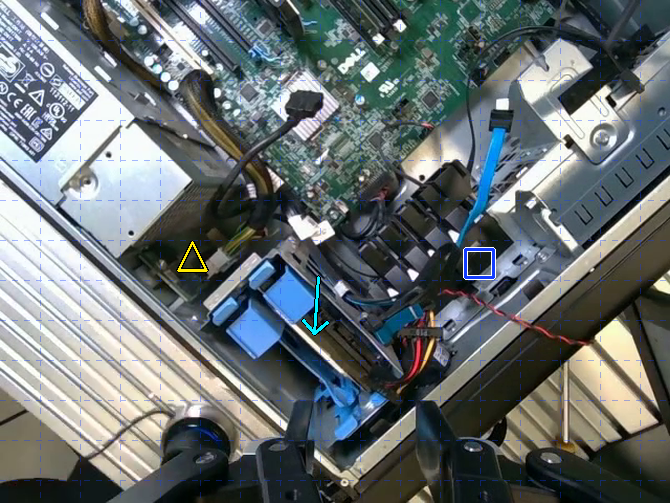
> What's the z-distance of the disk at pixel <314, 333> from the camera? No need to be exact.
254 mm or so.
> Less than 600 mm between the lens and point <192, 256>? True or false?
true
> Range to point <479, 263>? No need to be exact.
Roughly 301 mm from the viewpoint.
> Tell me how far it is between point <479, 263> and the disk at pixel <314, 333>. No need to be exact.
About 135 mm.
